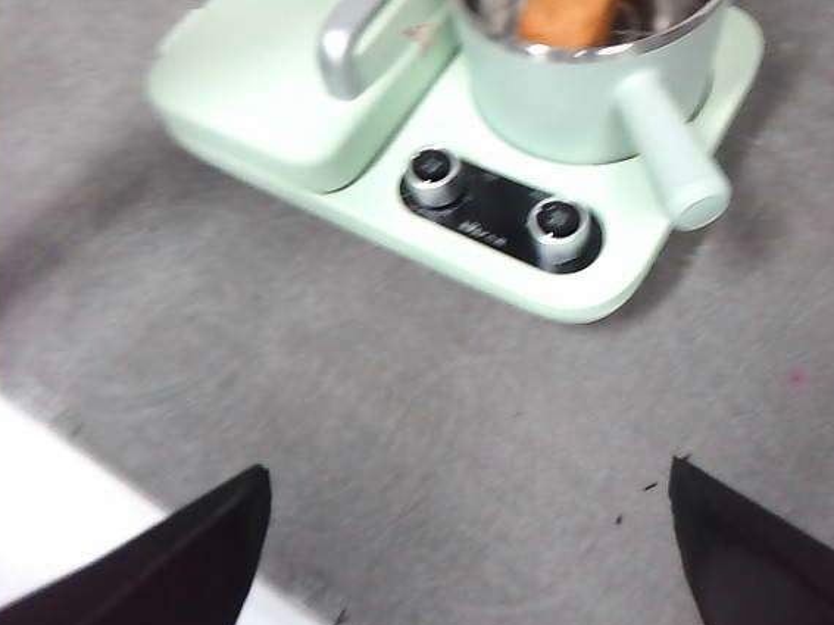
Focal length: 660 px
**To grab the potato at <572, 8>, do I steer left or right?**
Right, I think.

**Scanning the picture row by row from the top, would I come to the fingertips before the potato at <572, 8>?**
No.

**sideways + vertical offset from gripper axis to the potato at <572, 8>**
You'd move 0.055 m to the right and 0.102 m up.

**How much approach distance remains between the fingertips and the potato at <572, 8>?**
0.288 m from the fingertips.

